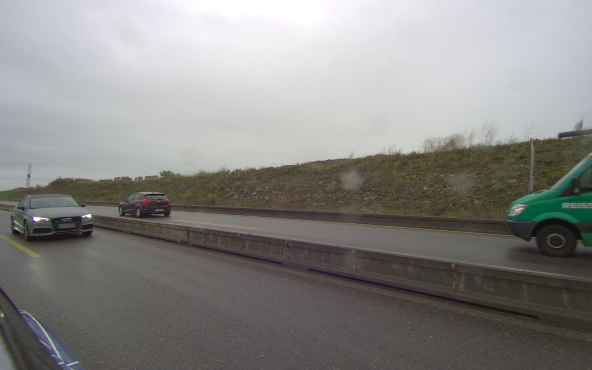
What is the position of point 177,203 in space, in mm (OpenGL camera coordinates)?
(-6077, -978, -16343)

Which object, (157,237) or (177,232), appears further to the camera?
(157,237)

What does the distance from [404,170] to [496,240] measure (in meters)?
14.0

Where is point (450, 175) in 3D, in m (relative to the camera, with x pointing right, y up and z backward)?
(10.29, 0.51, -19.84)

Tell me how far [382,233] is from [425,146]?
16.5 metres

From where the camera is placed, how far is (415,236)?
968cm

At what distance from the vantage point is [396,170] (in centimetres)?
2341

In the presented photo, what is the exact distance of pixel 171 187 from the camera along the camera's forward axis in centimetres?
4262

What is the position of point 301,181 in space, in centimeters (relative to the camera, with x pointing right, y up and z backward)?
(95, 24, -2830)

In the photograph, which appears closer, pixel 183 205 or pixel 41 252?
pixel 41 252

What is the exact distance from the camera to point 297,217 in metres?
15.7

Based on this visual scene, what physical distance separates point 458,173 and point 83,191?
62.3 meters

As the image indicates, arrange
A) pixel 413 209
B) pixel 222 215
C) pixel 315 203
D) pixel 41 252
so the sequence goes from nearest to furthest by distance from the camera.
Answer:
pixel 41 252 < pixel 413 209 < pixel 222 215 < pixel 315 203

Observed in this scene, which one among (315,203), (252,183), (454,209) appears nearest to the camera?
(454,209)

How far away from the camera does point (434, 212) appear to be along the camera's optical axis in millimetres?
16601

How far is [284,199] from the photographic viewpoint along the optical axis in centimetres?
2654

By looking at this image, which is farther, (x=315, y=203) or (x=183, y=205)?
(x=315, y=203)

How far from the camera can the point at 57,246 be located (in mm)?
8589

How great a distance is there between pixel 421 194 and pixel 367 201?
344 centimetres

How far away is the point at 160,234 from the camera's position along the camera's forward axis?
947 centimetres

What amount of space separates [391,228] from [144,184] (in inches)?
1909

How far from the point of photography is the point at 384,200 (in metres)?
20.3

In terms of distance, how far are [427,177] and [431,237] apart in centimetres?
1287
